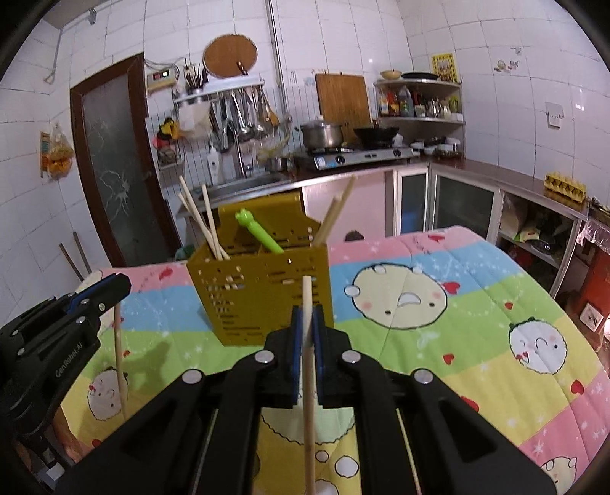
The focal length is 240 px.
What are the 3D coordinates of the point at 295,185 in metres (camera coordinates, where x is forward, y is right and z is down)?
(1.090, -0.049, -0.307)

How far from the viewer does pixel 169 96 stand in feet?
3.593

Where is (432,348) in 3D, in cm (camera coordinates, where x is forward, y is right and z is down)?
(22.6, 14.6, 11.4)

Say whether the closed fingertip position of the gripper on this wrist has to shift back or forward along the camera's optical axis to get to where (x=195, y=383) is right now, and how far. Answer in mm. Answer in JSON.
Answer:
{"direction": "back", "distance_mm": 70}

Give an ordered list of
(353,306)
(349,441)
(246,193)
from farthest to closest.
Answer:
(246,193) → (353,306) → (349,441)

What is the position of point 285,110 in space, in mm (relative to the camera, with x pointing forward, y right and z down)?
(1406, -141, -954)

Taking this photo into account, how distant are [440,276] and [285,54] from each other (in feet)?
5.686

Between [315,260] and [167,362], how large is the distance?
24.8cm

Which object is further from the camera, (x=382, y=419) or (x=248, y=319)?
(x=248, y=319)

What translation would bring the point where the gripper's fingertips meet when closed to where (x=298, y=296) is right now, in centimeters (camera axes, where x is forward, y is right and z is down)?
(11.9, -0.9, 1.3)

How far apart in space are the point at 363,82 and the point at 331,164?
100.3 cm

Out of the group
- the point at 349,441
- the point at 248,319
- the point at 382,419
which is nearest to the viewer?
the point at 382,419

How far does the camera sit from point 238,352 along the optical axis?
273 mm

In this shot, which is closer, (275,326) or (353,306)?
(275,326)

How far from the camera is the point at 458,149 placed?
147.8cm

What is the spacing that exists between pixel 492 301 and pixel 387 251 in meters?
0.213

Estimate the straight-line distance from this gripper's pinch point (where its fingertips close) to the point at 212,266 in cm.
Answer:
14.2

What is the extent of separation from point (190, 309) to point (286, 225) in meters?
0.222

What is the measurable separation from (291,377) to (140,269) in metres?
0.598

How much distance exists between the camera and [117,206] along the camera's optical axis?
1270 mm

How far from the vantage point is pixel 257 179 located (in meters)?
1.304

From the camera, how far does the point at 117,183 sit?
1.209 m

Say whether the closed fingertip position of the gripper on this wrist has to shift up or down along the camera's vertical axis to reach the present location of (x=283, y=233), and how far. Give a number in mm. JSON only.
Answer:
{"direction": "up", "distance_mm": 57}

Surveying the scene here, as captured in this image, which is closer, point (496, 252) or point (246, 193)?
point (496, 252)

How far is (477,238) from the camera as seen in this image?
0.386m

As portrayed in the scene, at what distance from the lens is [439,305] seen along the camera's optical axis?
28.1 centimetres

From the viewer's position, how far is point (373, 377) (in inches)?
2.49
